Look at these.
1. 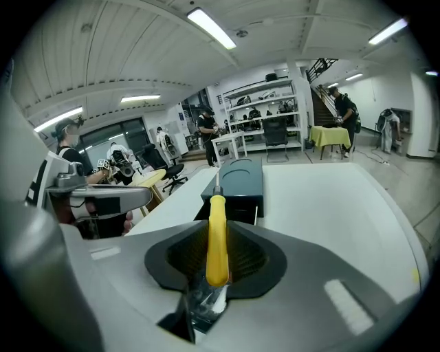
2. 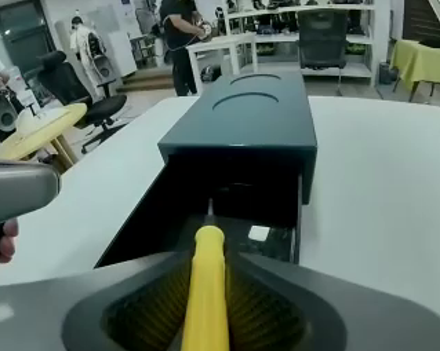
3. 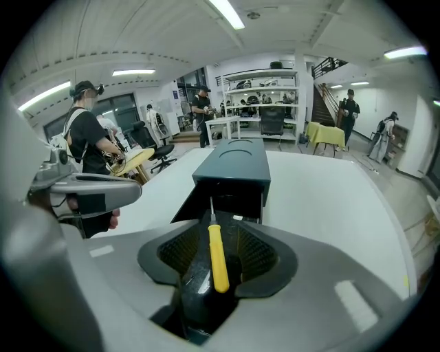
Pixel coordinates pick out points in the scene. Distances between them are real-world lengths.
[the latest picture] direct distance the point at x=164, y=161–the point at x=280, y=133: 2.6 m
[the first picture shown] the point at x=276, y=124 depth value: 1.8 m
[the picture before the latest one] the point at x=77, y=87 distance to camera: 1.9 m
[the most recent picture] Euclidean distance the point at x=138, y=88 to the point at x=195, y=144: 3.4 m
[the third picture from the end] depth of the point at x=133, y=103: 2.8 m
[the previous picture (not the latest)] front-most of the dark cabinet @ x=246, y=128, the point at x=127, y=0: the dark cabinet @ x=246, y=128
